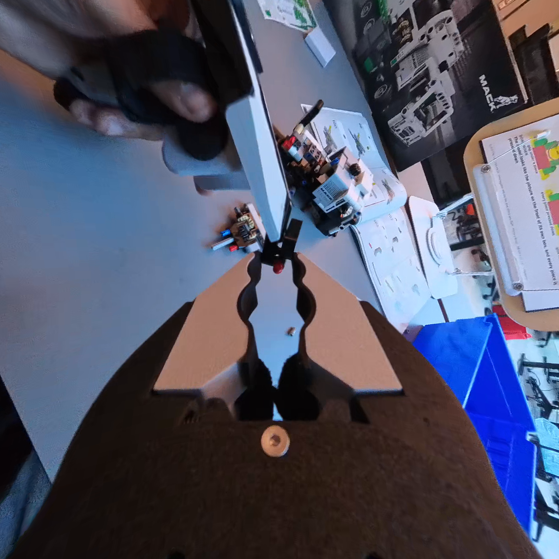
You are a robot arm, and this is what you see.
### how far is it the lego box at (423, 69) to the half built white truck model at (329, 187)
Measure in centimeters. Tell me briefly.
I'd say 34.4 centimetres.

### For this image, determine the depth of the red pin at (278, 267). Measure in centimeters. Tell me briefly.
14.3 centimetres from the camera.

### Does the camera see point (241, 286) from a shorter distance than the lego box at (423, 69)?
yes

### what is distance of point (495, 291) to the camera
Measure in centimeters. Tell me briefly.
Approximately 340.8 centimetres.

### How much larger is the depth of the open instruction booklet at (390, 251) than that of point (301, 348)? Measure in centimeters. Tell me briefly.
Depth difference is 33.0 centimetres.

### I want to know how far the half built white truck model at (329, 187) is from the camera. Measure in centimeters. Tell me briefly.
The half built white truck model at (329, 187) sits about 25.9 centimetres away.

### Where along the depth axis is point (281, 288), counting from the camera? Measure in centimeters. Tell me briefly.
Roughly 25.8 centimetres from the viewpoint.

### How far does the red pin at (278, 267) sit from the open instruction booklet at (390, 251)? Measure in centimeters. Tell me briefly.
About 32.8 centimetres, straight-line.

